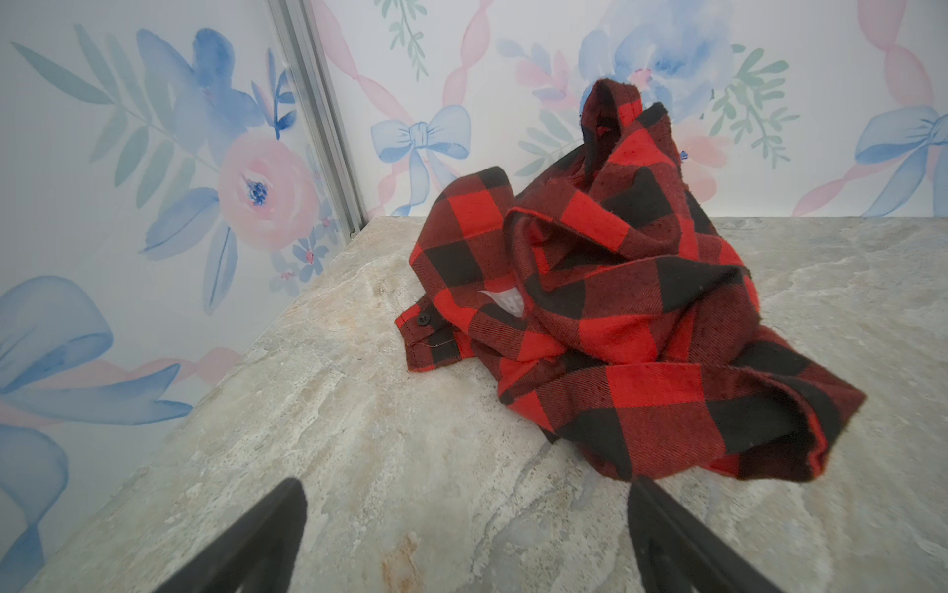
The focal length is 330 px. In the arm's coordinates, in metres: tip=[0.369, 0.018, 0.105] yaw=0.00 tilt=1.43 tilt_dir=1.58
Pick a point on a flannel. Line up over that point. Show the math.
Flannel: at (584, 280)
Where the gripper would land: below the picture
Error right in the picture ≈ 0.073 m
Error up in the picture ≈ 0.123 m
Picture right, in the arm's axes = (cos(yaw), sin(yaw)) = (cos(0.00), sin(0.00)) = (1.000, 0.000)
Picture up, in the arm's axes = (-sin(yaw), cos(yaw)) = (0.000, 1.000)
Move = error right · picture right + error up · picture up = 0.073 · (1.000, 0.000) + 0.123 · (0.000, 1.000) = (0.073, 0.123) m
Goal = tip + move = (0.369, 0.018) + (0.073, 0.123) = (0.442, 0.141) m
Distance to move = √(0.073² + 0.123²) = 0.143 m
Lined up already (within 0.02 m)? 0.143 ≥ 0.02, so no
